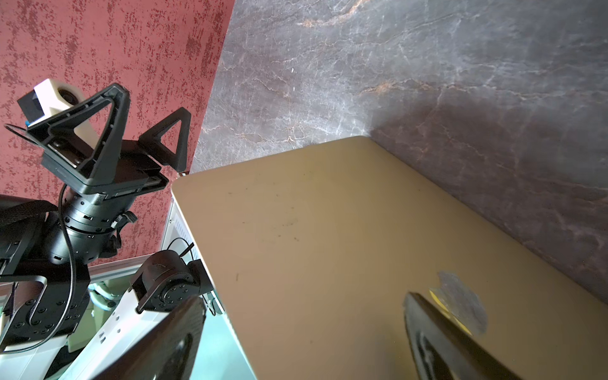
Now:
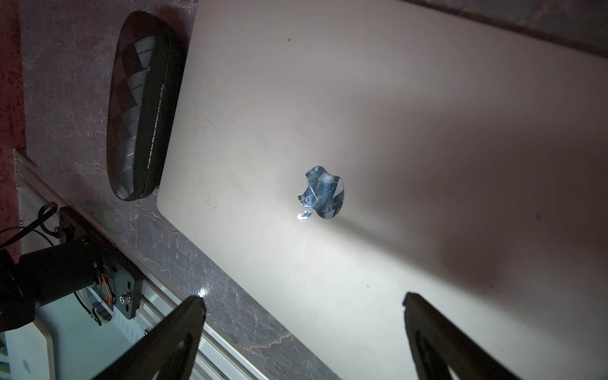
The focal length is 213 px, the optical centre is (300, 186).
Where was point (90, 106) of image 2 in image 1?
hidden
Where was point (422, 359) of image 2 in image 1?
on the gripper
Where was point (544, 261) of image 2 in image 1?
out of view
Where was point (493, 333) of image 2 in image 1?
out of view
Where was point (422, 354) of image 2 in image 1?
on the gripper
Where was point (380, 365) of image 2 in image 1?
out of view
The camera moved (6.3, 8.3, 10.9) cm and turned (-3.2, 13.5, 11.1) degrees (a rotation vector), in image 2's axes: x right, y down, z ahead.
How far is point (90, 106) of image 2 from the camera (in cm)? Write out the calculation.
Match in image 1: hidden, so can't triangulate
Depth ≈ 27.4 cm
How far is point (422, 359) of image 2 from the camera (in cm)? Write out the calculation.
Match in image 1: it moves with the camera, so can't triangulate
Depth ≈ 8.1 cm
